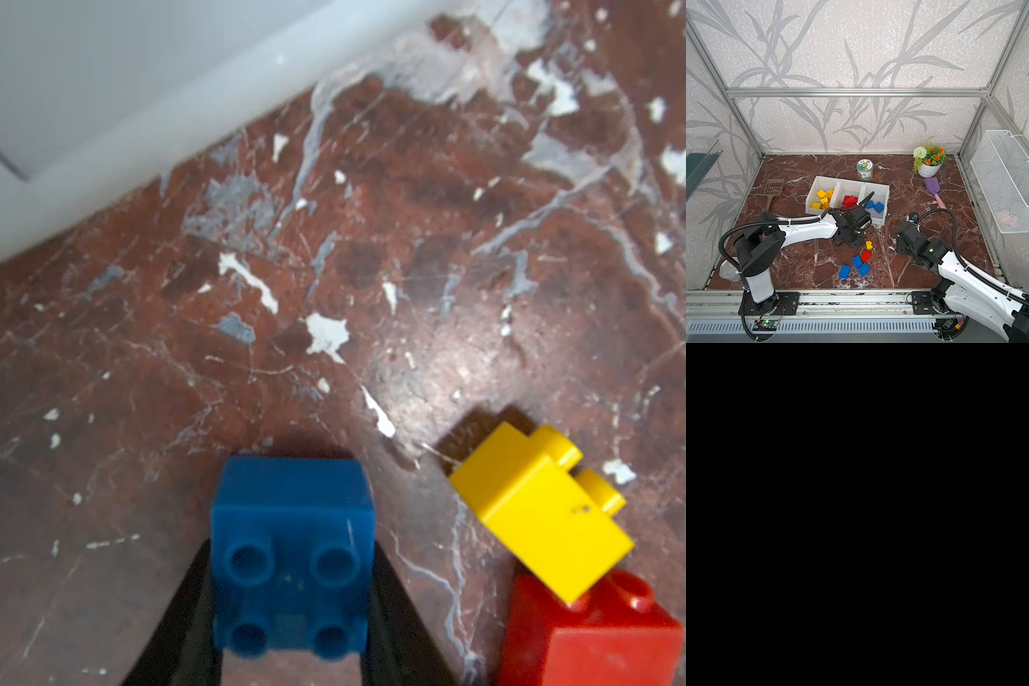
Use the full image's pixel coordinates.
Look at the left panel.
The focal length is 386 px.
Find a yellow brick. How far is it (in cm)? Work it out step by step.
Location: (540, 509)
Opposite edges: (505, 545), (574, 478)
Size in the image = √((574 - 505)² + (545 - 478)²) = 96 px
Real size ≈ 1.9 cm
Distance from the camera = focal length · real size / size in the image = 386 · 1.9 / 96 = 7.6 cm
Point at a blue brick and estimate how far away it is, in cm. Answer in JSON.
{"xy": [291, 555], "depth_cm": 7.4}
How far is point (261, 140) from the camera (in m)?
0.079
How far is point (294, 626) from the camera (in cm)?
7.5
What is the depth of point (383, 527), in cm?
9.8
